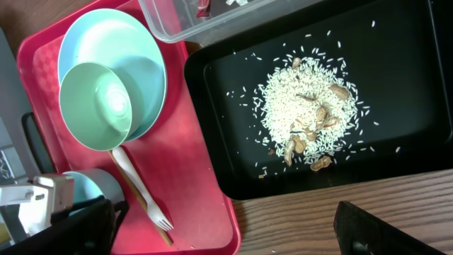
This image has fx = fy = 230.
**How far is the red tray near (168, 156) from the end effector fingertips? Answer in a sentence.**
That's about 26.2 centimetres.

